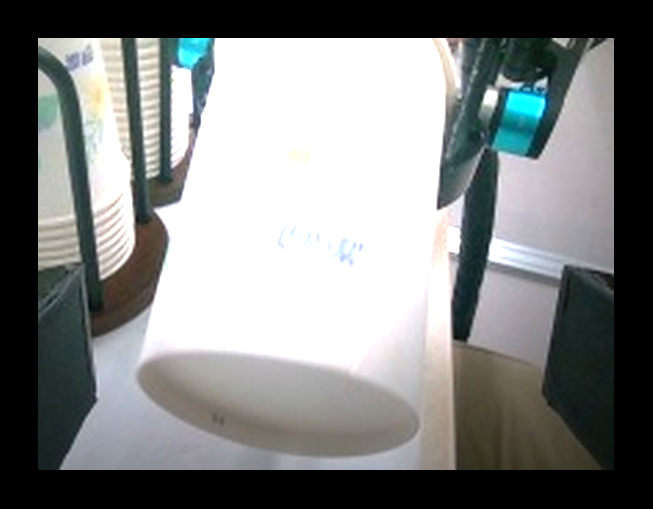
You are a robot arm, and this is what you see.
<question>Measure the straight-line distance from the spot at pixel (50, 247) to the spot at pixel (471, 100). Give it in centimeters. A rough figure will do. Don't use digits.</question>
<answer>Seventeen centimetres</answer>
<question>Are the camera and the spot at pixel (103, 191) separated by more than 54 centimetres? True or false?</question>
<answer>False</answer>
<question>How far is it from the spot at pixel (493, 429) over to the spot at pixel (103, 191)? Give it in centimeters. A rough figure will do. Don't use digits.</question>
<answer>Twenty-six centimetres</answer>
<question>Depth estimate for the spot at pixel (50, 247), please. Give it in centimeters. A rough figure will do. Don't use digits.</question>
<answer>Twenty-four centimetres</answer>
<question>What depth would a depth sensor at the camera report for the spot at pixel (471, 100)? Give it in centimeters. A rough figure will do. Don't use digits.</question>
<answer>Fifteen centimetres</answer>
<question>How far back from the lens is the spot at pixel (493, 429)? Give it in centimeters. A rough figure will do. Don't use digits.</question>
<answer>Thirty-six centimetres</answer>
